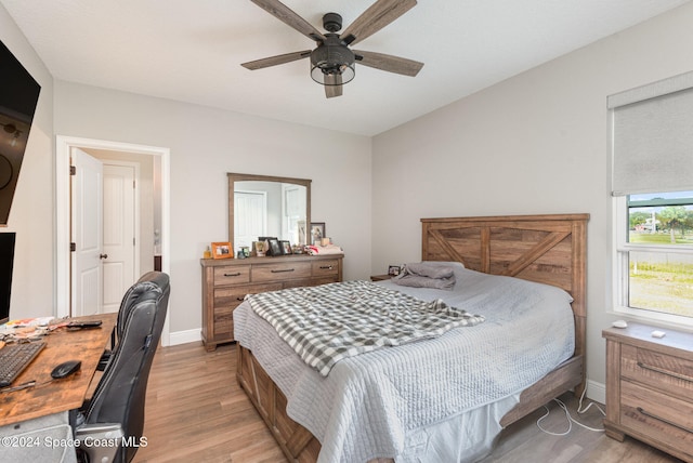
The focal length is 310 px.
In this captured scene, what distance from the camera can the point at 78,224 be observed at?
322 cm

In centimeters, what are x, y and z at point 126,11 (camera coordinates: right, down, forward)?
(-141, -141, 201)

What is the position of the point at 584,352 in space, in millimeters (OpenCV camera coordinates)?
(1803, 916, 2387)

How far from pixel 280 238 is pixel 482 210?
2.45 m

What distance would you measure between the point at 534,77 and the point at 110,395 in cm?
353

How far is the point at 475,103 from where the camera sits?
321 cm

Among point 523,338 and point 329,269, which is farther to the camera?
point 329,269

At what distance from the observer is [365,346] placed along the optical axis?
4.87 ft

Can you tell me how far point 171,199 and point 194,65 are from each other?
145cm

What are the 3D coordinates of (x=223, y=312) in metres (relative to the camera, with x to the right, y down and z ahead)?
(-1.31, 0.86, 3.36)

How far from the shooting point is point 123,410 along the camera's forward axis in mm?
1213

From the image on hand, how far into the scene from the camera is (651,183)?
2.10 metres

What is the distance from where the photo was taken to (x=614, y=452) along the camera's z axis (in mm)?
1802

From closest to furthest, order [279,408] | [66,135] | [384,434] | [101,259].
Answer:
[384,434], [279,408], [66,135], [101,259]

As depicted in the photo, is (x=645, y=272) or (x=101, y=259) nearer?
(x=645, y=272)

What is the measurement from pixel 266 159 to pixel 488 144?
258 cm

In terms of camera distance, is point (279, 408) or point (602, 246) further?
point (602, 246)

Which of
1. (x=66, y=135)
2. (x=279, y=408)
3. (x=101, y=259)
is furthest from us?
(x=101, y=259)

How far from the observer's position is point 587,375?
2.40m

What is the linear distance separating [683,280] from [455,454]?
192cm

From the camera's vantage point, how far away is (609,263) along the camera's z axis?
2299 millimetres

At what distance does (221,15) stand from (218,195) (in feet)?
6.75

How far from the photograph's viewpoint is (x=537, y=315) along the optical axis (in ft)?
6.89
